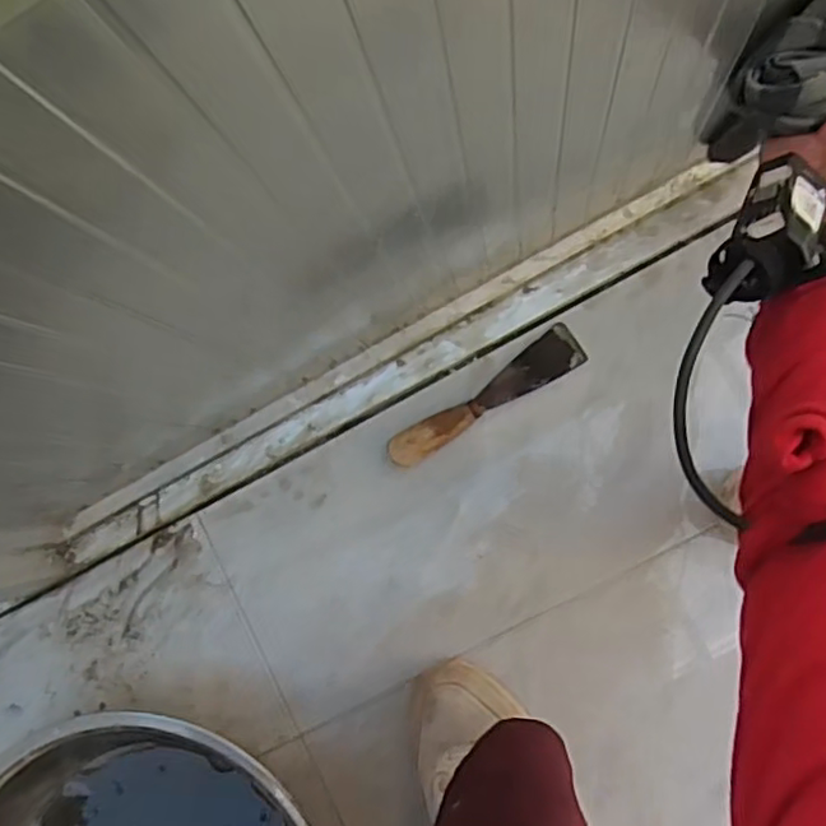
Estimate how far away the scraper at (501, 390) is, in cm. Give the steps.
Edge pixels: (394, 465), (575, 338)
Actual span ≈ 18.2 cm
Span in pixels = √((575 − 394)² + (465 − 338)²) = 221 px
Focal length ≈ 760 px
Distance = focal length × actual span / span in pixels = 760 × 18.2 / 221 = 62.6 cm
